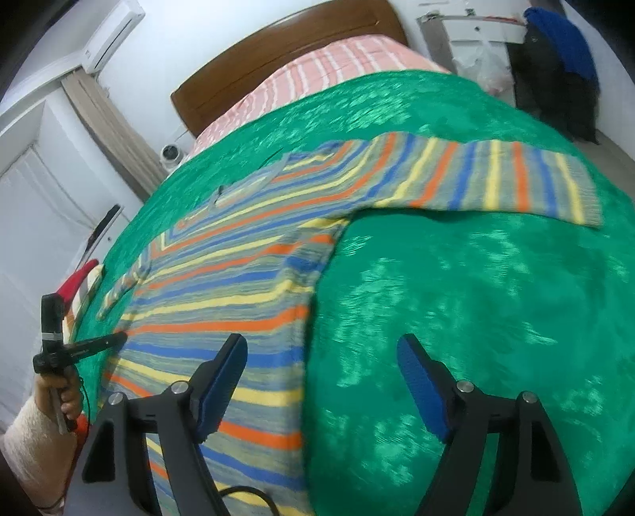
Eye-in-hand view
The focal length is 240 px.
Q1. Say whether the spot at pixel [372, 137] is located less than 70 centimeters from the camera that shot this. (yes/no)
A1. Yes.

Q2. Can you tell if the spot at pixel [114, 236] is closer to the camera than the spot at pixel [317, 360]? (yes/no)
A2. No.

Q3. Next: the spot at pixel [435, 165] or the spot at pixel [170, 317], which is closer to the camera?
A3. The spot at pixel [435, 165].

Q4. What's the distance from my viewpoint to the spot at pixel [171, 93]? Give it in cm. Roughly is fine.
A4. Around 137 centimeters.

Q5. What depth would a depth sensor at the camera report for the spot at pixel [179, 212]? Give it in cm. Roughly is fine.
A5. Around 52 centimeters.

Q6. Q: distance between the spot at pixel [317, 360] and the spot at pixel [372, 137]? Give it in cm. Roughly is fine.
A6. Around 31 centimeters.

